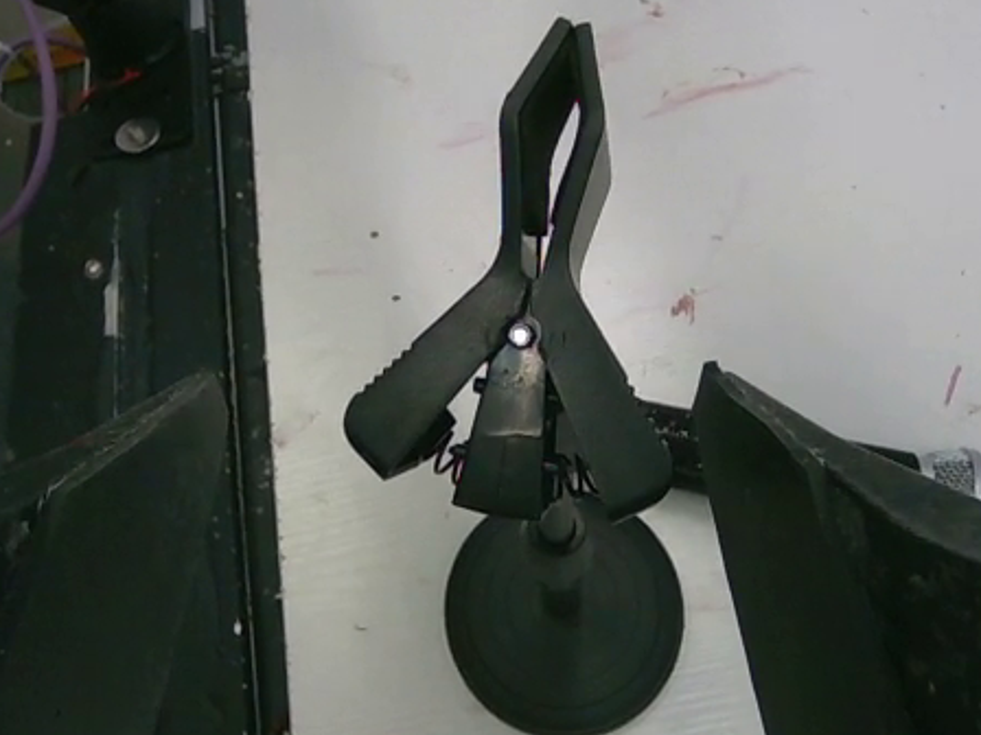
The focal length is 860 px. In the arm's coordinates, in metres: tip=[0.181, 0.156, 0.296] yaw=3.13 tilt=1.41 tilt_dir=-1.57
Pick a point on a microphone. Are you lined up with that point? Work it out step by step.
Microphone: pixel (973, 473)
Going straight down, the gripper lands at: (459, 396)
Offset right in the image ≈ 0.195 m
Offset up in the image ≈ 0.058 m (as if seen from straight overhead; perspective puts the point's pixel below the landing spot)
Image right, in the arm's axes = (cos(yaw), sin(yaw)) = (cos(3.13), sin(3.13)) = (-1.000, 0.012)
Image up, in the arm's axes = (-sin(yaw), cos(yaw)) = (-0.012, -1.000)
Move = offset right * image right + offset up * image up = 0.195 * (-1.000, 0.012) + 0.058 * (-0.012, -1.000) = (-0.196, -0.056) m
Goal = tip + move = (0.181, 0.156) + (-0.196, -0.056) = (-0.015, 0.100) m
Length of the move = sqrt((-0.196)^2 + (-0.056)^2) = 0.204 m
Lined up (within 0.02 m)? 0.204 >= 0.02, so no
